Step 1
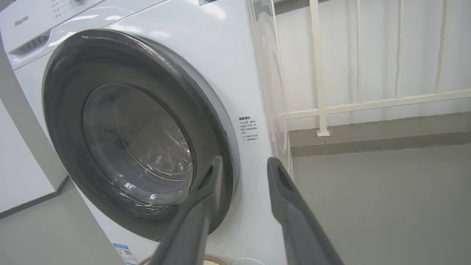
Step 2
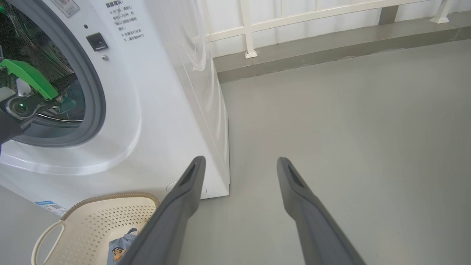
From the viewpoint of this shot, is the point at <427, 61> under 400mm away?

No

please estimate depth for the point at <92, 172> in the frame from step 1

498mm

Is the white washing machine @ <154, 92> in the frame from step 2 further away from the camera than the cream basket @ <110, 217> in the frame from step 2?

No

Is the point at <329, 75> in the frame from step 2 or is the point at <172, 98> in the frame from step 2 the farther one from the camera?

The point at <329, 75> in the frame from step 2

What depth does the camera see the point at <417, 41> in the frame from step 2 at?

928mm

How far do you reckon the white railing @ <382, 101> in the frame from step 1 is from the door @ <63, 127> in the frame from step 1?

1260mm

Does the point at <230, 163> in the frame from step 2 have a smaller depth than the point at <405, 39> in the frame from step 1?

Yes

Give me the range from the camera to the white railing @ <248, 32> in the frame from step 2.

949mm

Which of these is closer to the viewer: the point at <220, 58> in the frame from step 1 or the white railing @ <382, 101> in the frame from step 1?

The point at <220, 58> in the frame from step 1

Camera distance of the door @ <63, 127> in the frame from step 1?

451mm

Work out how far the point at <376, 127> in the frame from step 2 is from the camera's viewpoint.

611mm

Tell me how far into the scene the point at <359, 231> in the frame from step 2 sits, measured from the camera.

403mm

